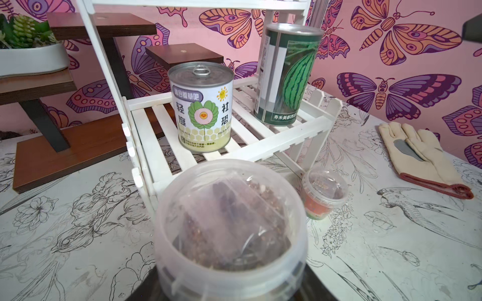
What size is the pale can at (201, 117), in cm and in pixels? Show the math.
Actual size ≈ 10.9 cm
Opposite edges: (201, 61), (201, 152)
Size in pixels = 152 − 61 = 91 px
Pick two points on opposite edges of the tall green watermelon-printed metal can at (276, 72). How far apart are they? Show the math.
Actual size ≈ 6.8 cm
Opposite edges: (259, 70), (308, 78)
Size in pixels = √((308 − 259)² + (78 − 70)²) = 50 px
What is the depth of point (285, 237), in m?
0.071
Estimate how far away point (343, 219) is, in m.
0.304
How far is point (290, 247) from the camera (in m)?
0.067
